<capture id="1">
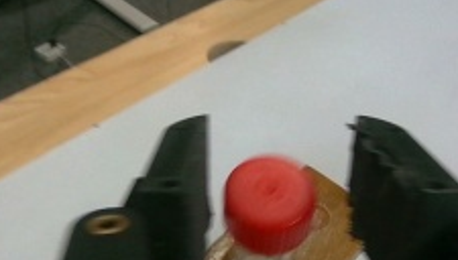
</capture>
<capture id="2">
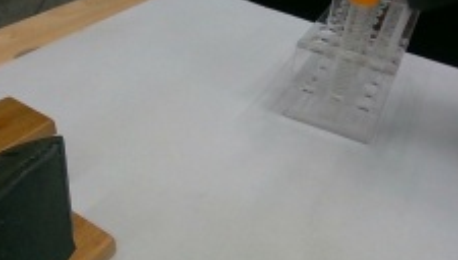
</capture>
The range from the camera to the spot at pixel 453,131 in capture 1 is 0.306 metres.
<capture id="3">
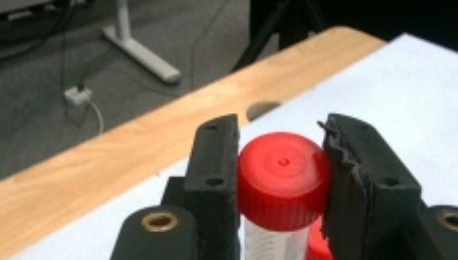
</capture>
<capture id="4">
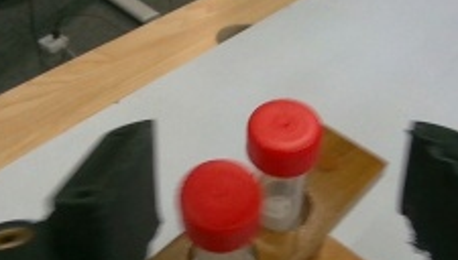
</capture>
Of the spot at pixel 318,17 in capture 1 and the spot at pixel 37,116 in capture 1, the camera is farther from the spot at pixel 318,17 in capture 1.
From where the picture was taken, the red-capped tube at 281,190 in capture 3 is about 0.087 metres away.
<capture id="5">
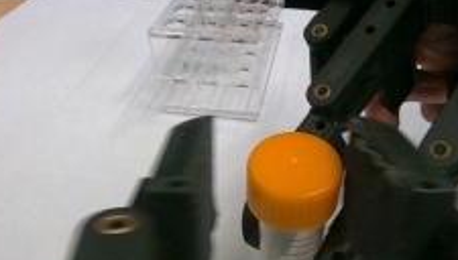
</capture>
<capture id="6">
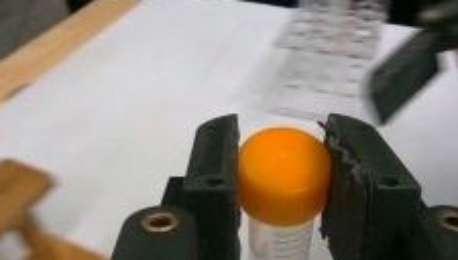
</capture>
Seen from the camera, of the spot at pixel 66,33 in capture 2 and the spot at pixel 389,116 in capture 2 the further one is the spot at pixel 66,33 in capture 2.
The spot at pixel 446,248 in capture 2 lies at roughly 0.289 metres from the camera.
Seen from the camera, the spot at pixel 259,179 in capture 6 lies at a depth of 0.089 metres.
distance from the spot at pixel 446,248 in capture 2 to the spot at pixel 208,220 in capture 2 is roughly 0.160 metres
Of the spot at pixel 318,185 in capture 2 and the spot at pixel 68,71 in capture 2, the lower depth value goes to the spot at pixel 318,185 in capture 2.
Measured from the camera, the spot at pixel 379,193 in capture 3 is 0.071 metres away.
